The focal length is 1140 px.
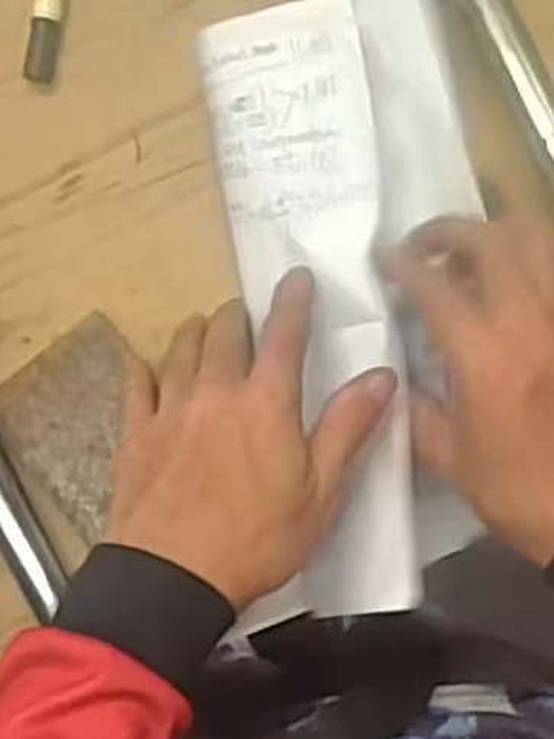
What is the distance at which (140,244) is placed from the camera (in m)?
0.569

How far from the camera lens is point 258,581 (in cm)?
42.3

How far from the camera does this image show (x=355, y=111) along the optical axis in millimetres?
522

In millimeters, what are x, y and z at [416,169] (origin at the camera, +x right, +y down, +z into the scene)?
(64, -90, 533)

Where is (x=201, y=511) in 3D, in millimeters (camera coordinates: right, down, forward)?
(-28, 53, 422)

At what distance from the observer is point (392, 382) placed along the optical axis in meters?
0.481

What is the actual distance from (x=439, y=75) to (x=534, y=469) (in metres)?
0.190

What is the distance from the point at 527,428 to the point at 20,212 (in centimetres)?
27.2

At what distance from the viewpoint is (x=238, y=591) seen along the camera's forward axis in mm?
416

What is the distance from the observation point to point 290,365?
0.479 metres

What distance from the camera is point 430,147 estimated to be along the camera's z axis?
0.532 m

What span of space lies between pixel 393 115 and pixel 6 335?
0.212 meters

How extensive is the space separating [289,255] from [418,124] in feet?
0.270

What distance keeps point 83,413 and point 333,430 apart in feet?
0.456

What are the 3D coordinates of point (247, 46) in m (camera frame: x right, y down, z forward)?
(-0.013, -0.141, 0.520)

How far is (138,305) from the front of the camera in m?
0.568

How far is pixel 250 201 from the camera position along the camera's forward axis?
52.8 cm
